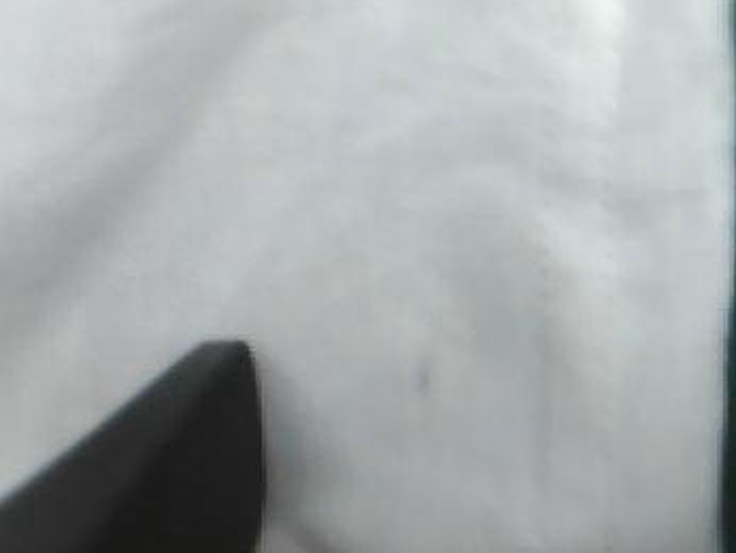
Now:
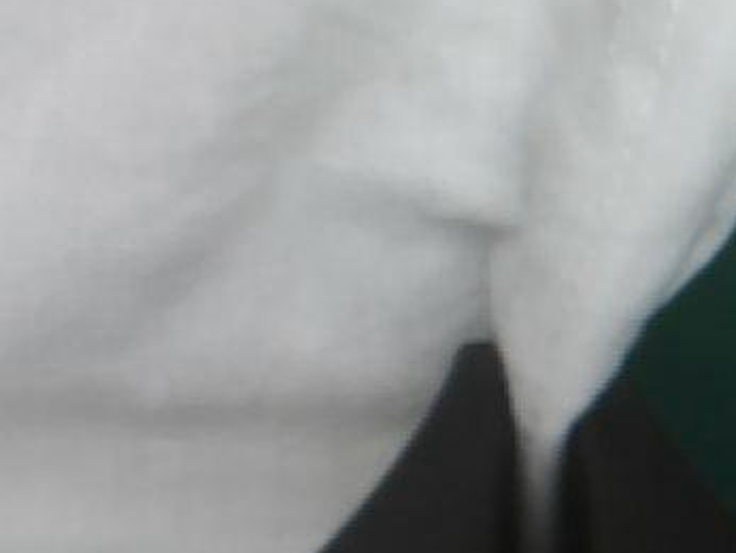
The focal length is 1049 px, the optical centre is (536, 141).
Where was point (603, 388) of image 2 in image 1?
moved
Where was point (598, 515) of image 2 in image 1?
on the gripper
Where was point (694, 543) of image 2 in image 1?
on the gripper
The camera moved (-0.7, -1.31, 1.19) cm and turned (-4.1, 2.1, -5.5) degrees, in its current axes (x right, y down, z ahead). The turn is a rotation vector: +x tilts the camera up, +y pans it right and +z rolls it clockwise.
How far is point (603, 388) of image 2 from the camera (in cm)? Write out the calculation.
Match in image 1: it moved, so can't triangulate
Depth ~ 10.0 cm
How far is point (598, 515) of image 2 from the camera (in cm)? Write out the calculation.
Match in image 1: it moves with the camera, so can't triangulate
Depth ~ 8.2 cm
